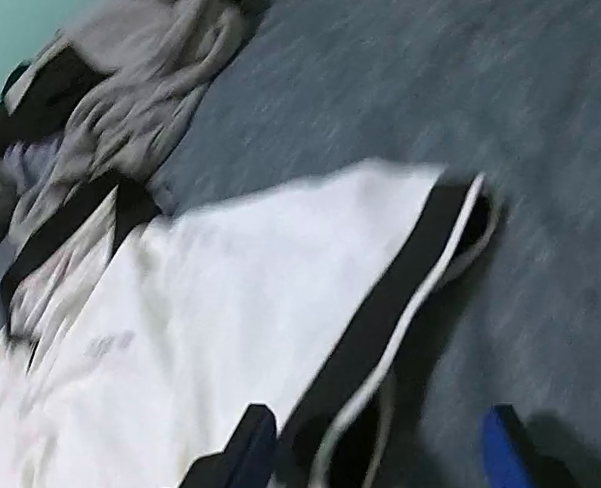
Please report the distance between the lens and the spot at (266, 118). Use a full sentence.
As far as I can tell, the spot at (266, 118) is 0.353 m from the camera.
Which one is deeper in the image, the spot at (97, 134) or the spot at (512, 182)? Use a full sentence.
Of the spot at (512, 182) and the spot at (97, 134), the more distant from the viewpoint is the spot at (97, 134).
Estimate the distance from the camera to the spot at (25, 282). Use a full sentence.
In camera coordinates, the spot at (25, 282) has a depth of 0.447 m.
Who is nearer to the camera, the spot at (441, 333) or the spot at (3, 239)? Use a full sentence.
In the depth comparison of the spot at (441, 333) and the spot at (3, 239), the closer one is the spot at (441, 333).
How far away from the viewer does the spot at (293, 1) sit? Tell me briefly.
The spot at (293, 1) sits 0.513 m from the camera.
